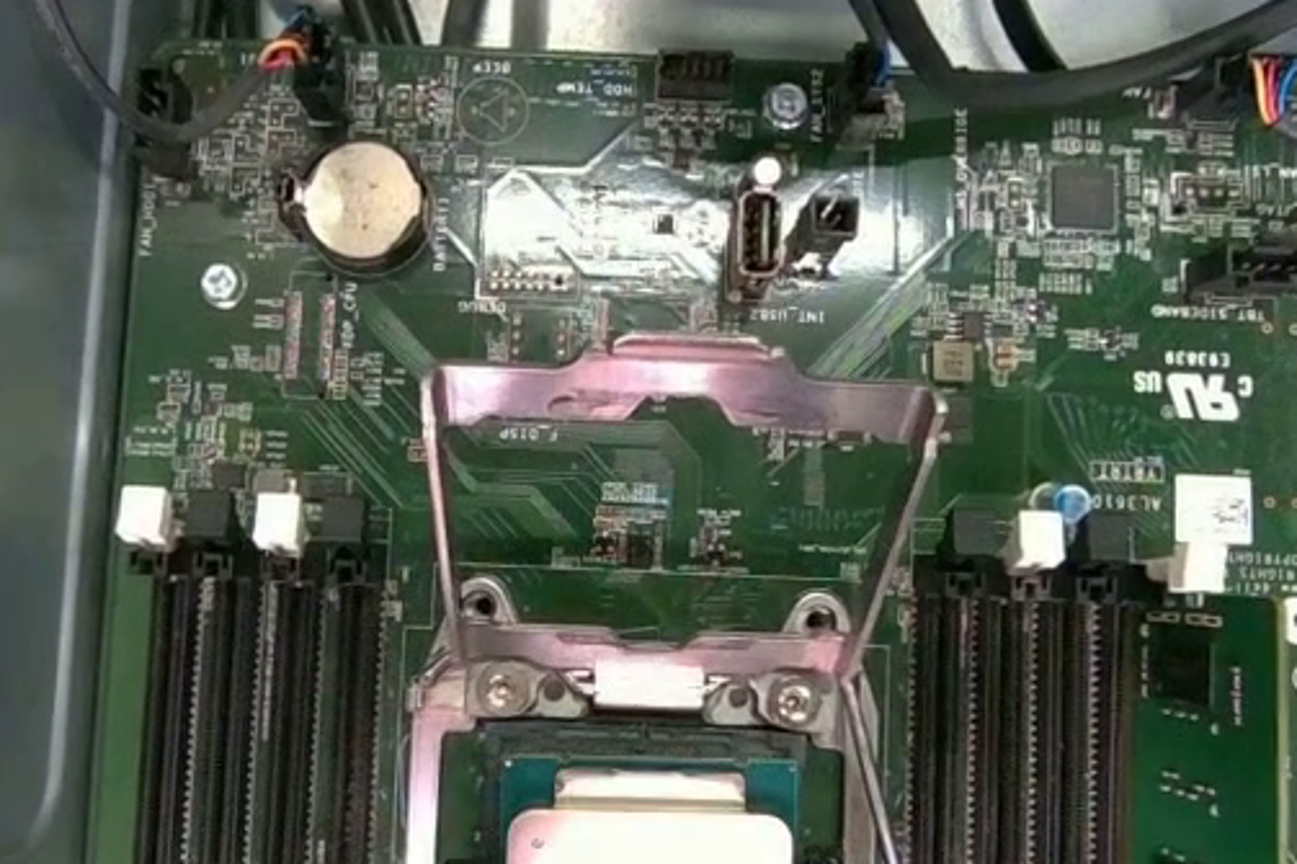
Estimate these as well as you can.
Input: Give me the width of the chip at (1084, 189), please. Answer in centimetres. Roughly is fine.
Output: It's about 1 cm across.
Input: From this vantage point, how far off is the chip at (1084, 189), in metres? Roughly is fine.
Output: Looks like 0.17 m.
